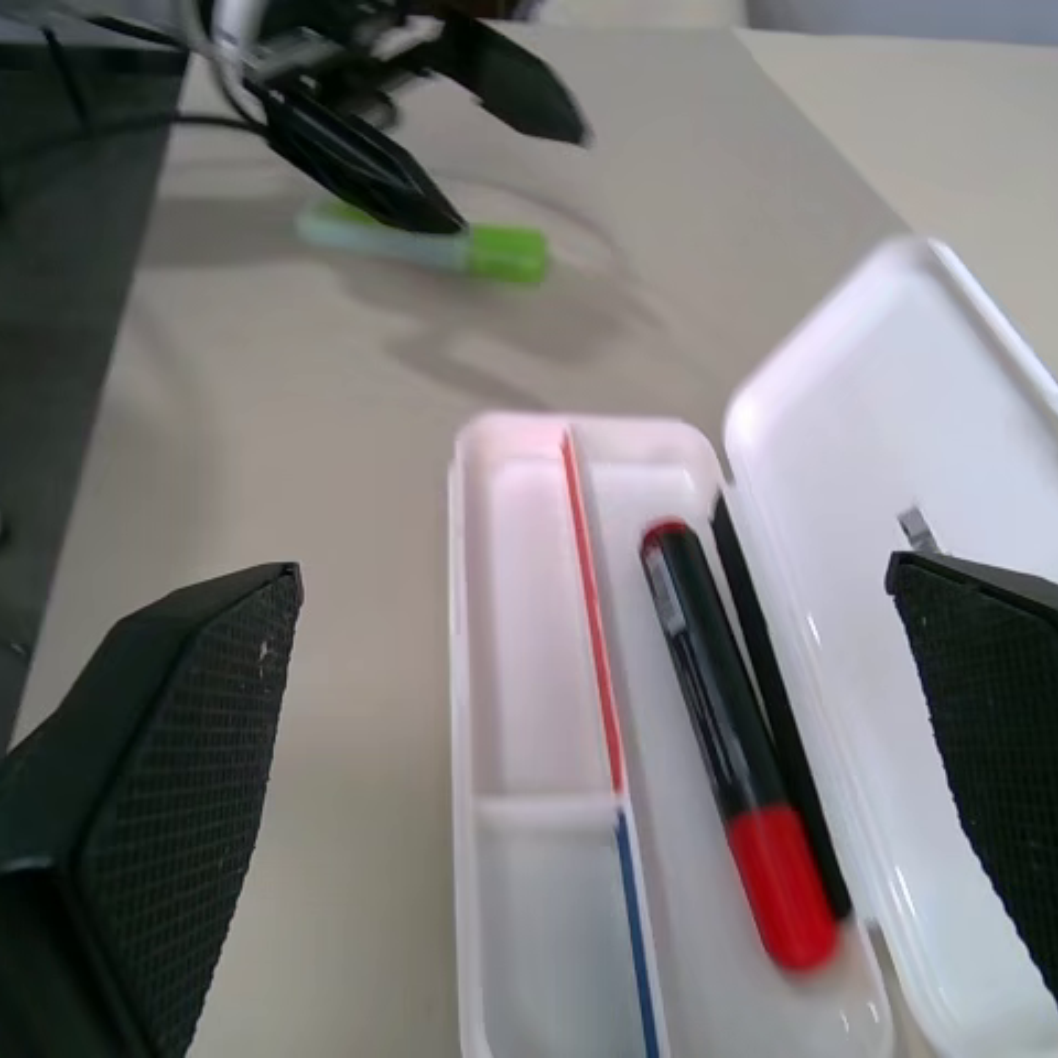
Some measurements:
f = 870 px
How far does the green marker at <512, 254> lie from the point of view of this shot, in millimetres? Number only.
376
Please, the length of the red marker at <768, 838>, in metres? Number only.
0.126
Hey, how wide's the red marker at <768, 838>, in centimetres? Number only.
1.7
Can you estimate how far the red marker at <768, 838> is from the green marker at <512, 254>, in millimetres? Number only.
264
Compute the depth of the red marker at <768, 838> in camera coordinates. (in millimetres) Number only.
207
